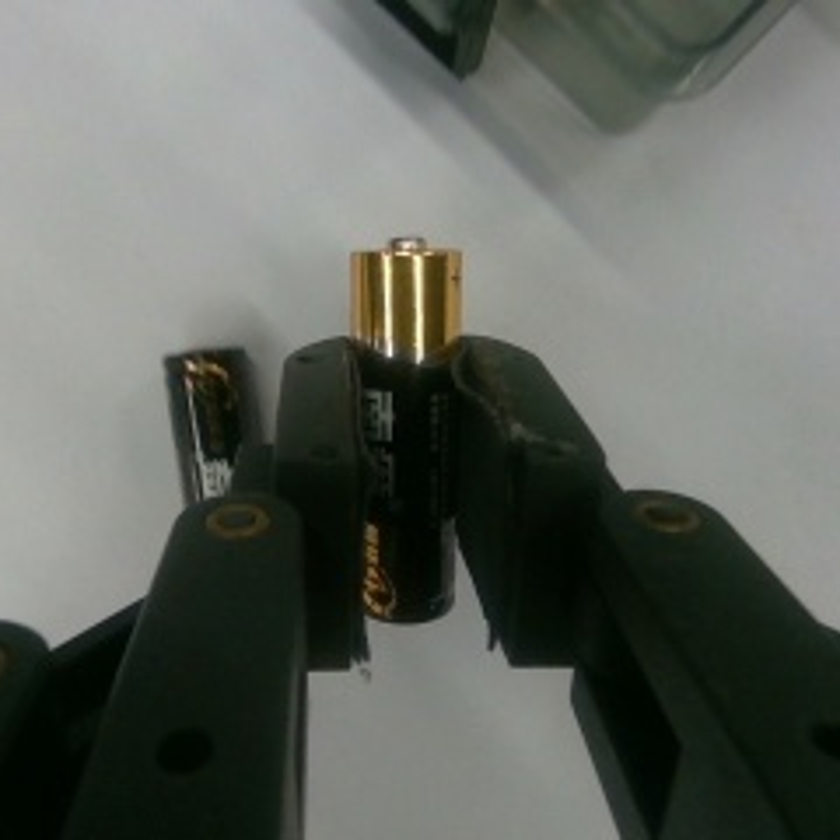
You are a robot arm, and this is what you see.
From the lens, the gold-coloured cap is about 94 millimetres away.
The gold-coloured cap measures 14 millimetres across.
